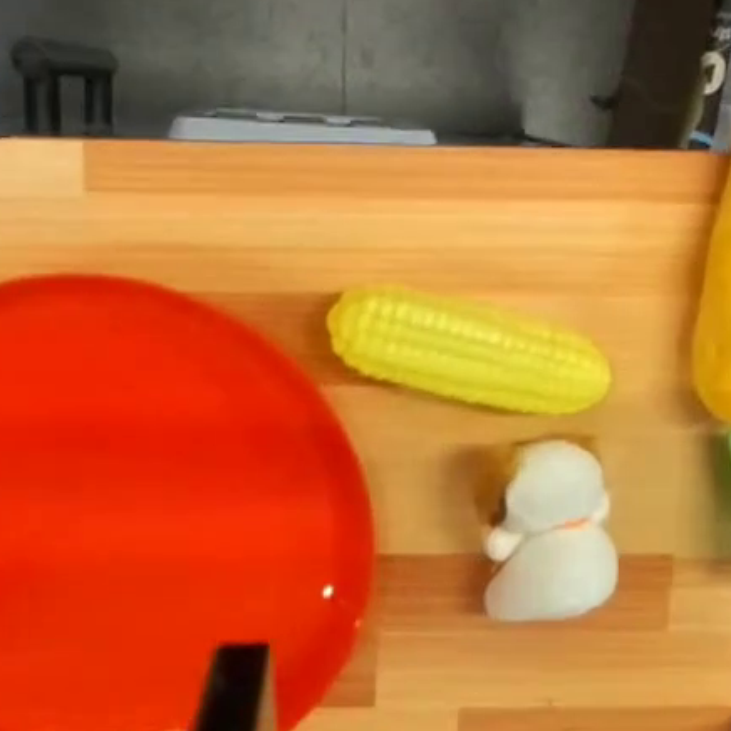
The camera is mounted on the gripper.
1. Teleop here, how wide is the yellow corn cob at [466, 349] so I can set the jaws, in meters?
Approximately 0.031 m.
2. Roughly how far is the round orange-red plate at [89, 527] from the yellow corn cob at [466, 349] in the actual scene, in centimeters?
Approximately 14.4 cm.
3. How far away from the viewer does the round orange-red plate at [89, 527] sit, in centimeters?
Approximately 42.0 cm.
